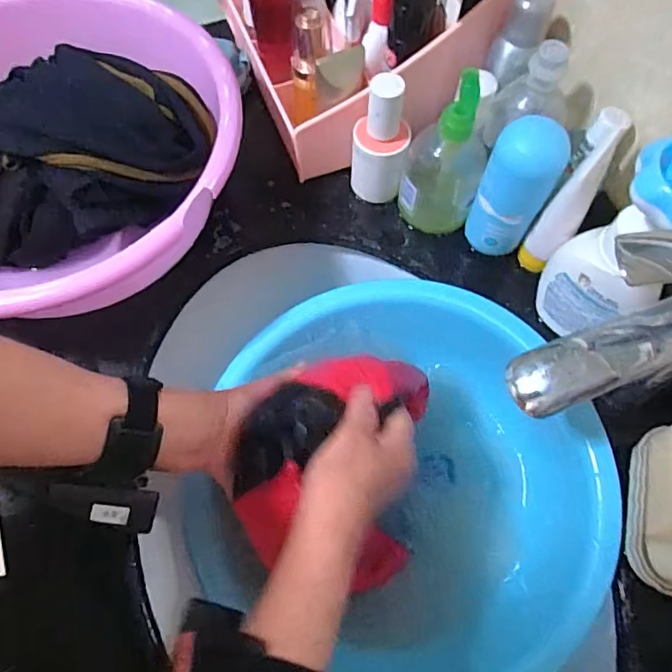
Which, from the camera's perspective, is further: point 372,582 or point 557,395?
point 372,582

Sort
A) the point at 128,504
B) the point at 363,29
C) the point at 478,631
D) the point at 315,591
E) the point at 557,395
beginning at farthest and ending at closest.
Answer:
the point at 363,29, the point at 478,631, the point at 128,504, the point at 557,395, the point at 315,591

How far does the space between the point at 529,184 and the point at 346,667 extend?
0.397 meters

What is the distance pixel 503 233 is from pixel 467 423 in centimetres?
18.3

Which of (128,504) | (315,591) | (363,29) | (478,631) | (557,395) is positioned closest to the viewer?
(315,591)

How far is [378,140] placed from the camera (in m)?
0.460

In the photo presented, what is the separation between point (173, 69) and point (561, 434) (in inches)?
19.00

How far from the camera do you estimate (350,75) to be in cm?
43.9

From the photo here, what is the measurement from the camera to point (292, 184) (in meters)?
0.532

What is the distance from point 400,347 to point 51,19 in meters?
0.444

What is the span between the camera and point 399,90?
1.389 ft

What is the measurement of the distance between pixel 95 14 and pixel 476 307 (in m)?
0.437

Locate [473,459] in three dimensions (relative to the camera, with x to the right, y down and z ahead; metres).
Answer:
(0.131, 0.118, 0.505)

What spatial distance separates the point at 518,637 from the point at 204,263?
0.402m

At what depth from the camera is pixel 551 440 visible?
18.44 inches

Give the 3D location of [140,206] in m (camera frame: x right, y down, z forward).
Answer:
(-0.160, -0.106, 0.433)

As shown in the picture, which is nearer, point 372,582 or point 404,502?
point 372,582

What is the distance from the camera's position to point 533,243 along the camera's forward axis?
0.453 meters

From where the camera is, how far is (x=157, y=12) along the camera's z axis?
1.563ft

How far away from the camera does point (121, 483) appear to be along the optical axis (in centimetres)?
36.0

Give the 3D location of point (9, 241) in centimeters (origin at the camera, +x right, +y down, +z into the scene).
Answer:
(-27.8, -8.0, 45.0)

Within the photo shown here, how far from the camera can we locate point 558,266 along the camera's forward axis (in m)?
0.427
